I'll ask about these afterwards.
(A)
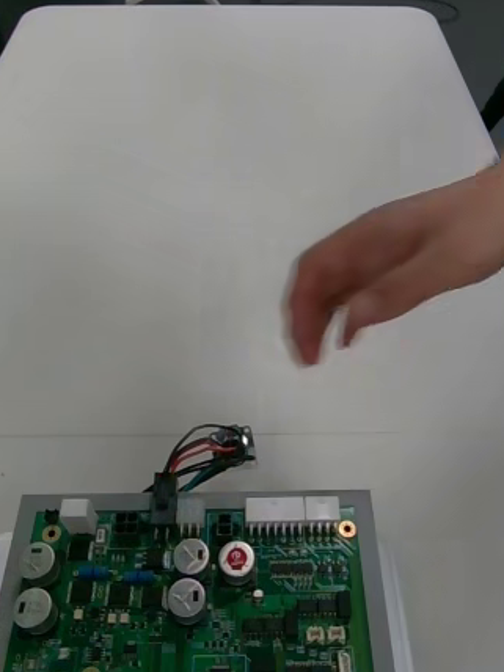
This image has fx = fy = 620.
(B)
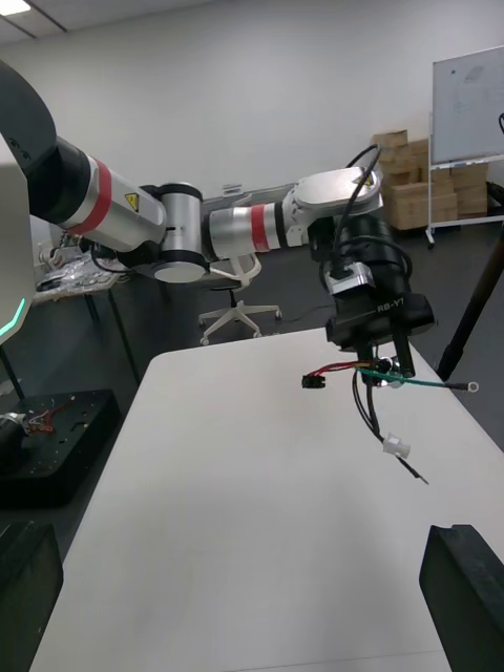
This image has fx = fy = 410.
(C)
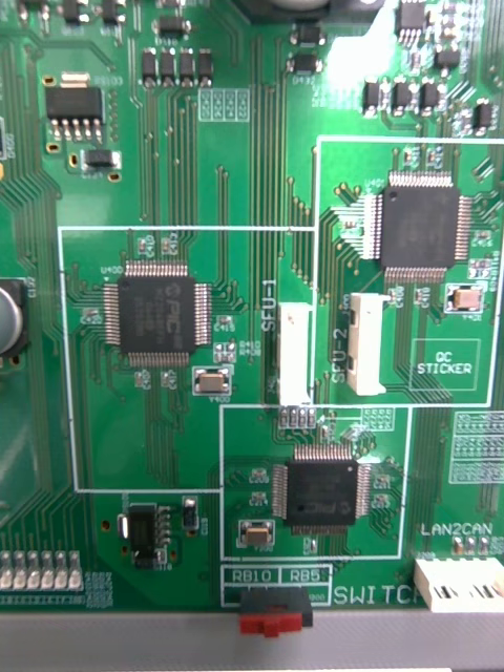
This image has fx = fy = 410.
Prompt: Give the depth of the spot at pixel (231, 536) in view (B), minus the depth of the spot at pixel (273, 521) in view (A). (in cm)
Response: 30.0 cm

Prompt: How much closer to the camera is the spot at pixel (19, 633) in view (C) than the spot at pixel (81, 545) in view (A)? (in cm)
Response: 26.2 cm

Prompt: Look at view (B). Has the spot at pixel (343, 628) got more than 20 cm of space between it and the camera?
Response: yes

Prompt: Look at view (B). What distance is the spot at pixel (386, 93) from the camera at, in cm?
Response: approx. 461.9 cm

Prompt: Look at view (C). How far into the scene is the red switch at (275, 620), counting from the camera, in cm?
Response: approx. 5.5 cm

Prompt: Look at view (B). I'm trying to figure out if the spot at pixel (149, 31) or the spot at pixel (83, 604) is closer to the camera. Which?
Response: the spot at pixel (83, 604)

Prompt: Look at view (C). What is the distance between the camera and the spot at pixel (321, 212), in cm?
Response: approx. 5.3 cm

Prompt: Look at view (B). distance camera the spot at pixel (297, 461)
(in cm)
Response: approx. 74.7 cm

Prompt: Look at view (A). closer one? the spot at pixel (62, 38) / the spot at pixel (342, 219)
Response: the spot at pixel (342, 219)

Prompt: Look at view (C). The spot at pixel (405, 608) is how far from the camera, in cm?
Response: approx. 6.2 cm

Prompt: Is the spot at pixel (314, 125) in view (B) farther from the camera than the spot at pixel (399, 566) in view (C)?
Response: yes

